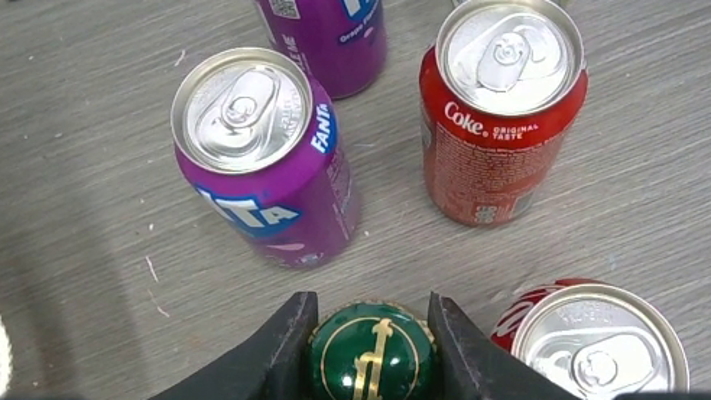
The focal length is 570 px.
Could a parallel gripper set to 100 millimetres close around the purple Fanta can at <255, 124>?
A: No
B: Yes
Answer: B
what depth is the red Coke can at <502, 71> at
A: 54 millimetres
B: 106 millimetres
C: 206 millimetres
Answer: C
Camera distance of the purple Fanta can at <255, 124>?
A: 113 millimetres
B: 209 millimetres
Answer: B
